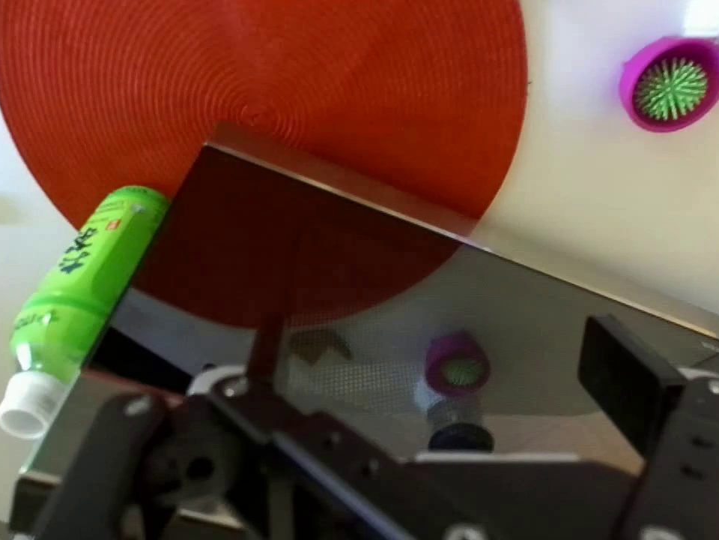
Q: camera to the point at (520, 69) distance pls
In mm, please. Digits only.
A: 382
Q: Is it the case that the point at (242, 408) lies farther from the camera than the point at (691, 256)?
A: No.
Q: How far away from the viewer does the point at (53, 187) sit? In mm, please. Digits only.
A: 428
Q: distance the point at (520, 69) and the point at (514, 174)
In mm, please. Digits only.
A: 79
